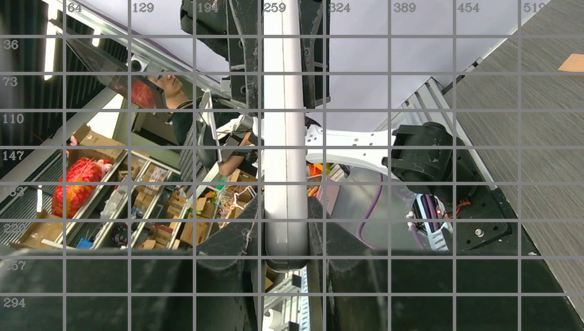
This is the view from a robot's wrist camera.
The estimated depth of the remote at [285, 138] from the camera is 0.4 ft.
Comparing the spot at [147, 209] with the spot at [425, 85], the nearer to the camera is the spot at [425, 85].
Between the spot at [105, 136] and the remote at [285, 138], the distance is 14.9 ft.
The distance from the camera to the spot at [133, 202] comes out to 12.3 ft.
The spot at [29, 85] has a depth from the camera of 10.3 ft.
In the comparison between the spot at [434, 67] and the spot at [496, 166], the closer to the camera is the spot at [496, 166].
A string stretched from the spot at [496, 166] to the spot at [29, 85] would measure 13.8 ft.
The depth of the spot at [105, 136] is 12.8 ft.
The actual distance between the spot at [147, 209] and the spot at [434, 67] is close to 12.5 ft.
